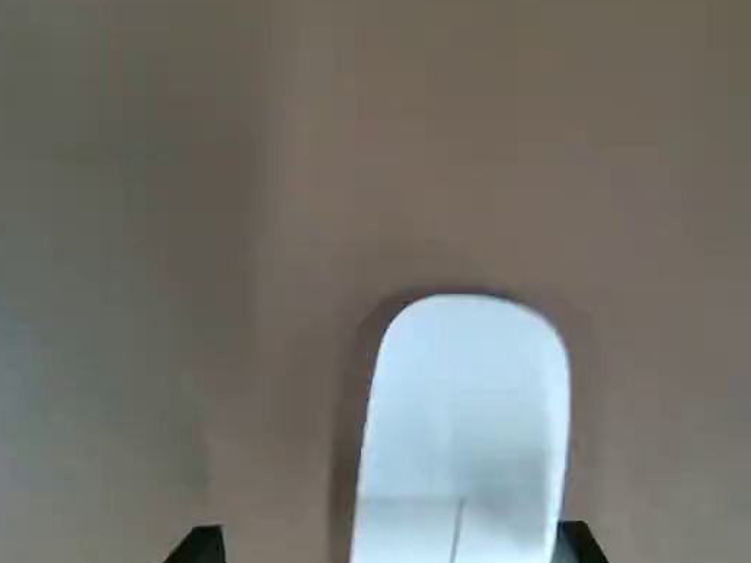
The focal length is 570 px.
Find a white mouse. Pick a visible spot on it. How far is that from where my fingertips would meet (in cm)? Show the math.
Where the fingertips would meet: at (396, 528), depth ≈ 15.6 cm
White mouse: at (469, 409), depth ≈ 16.5 cm
Ahead = object depth − fingertip depth = 16.5 − 15.6 = 0.9 cm
Right of the fingertips ≈ 2.1 cm
Down from the fingertips ≈ -3.2 cm
Total distance = √(ahead² + right² + down²) = √(0.9² + 2.1² + (-3.2)²) = 3.9 cm
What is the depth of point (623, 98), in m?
0.182
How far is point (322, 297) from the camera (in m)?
0.180
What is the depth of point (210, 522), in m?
0.181
